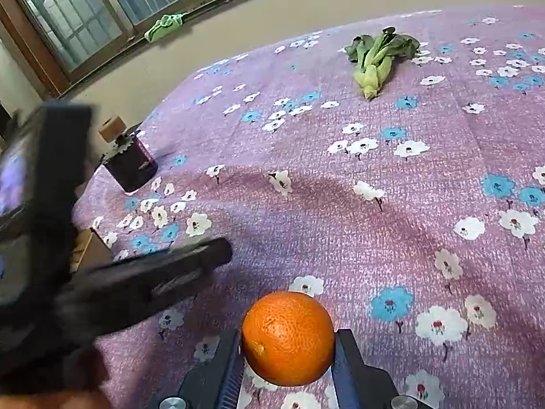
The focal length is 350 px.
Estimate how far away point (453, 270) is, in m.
0.17
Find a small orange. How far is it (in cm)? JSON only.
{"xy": [286, 330], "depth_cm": 11.2}
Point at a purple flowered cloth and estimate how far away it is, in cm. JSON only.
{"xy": [515, 227], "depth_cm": 17.7}
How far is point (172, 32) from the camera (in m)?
1.23
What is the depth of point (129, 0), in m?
1.30
